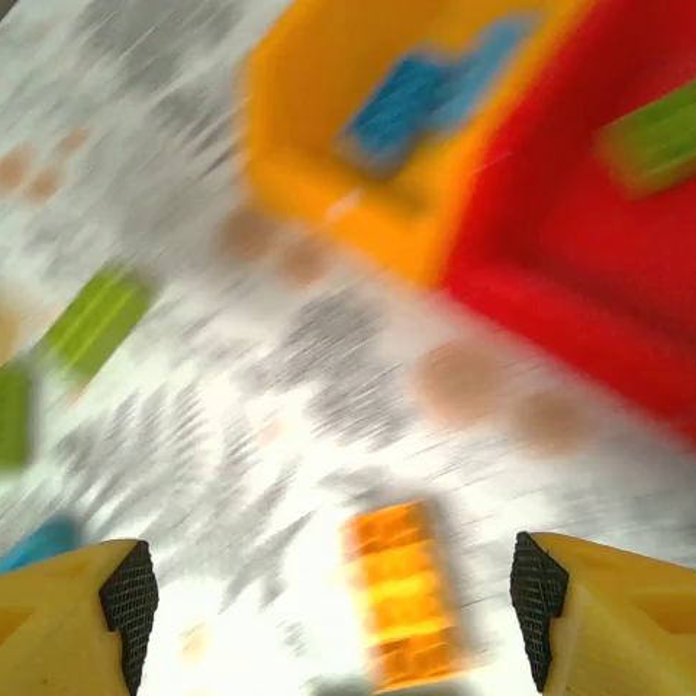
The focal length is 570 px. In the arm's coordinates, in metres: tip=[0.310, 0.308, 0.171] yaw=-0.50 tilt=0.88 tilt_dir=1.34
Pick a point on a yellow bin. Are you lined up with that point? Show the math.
Yellow bin: pixel (326, 54)
Spot straight below the gripper: (452, 573)
Gap right in the image: about -0.029 m
Gap up in the image: about 0.241 m
Image right, in the arm's axes = (cos(yaw), sin(yaw)) = (cos(-0.50), sin(-0.50)) = (0.878, -0.479)
Image up, in the arm's axes = (-sin(yaw), cos(yaw)) = (0.479, 0.878)
Move = gap right * image right + gap up * image up = -0.029 * (0.878, -0.479) + 0.241 * (0.479, 0.878) = (0.090, 0.225) m
Target = tip + move = (0.310, 0.308) + (0.090, 0.225) = (0.400, 0.533) m
Length of the move = sqrt(0.090^2 + 0.225^2) = 0.242 m
Lined up (within 0.02 m)? 0.242 >= 0.02, so no
